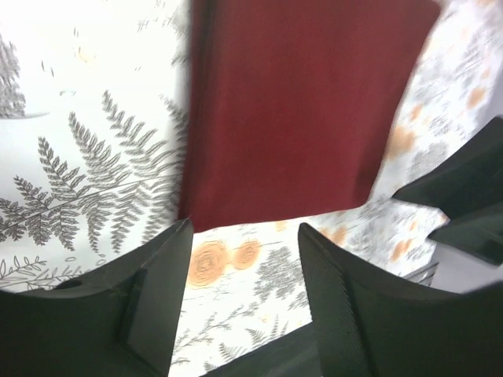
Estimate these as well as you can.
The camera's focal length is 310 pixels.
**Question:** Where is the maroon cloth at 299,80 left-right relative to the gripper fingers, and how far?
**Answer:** Right: 37 mm.

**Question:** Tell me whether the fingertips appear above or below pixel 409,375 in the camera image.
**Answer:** Above.

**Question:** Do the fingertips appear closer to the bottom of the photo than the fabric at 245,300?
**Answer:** Nope.

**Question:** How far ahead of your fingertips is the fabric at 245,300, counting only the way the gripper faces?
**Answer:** 22 mm.

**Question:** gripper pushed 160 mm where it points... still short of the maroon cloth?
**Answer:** Nope.

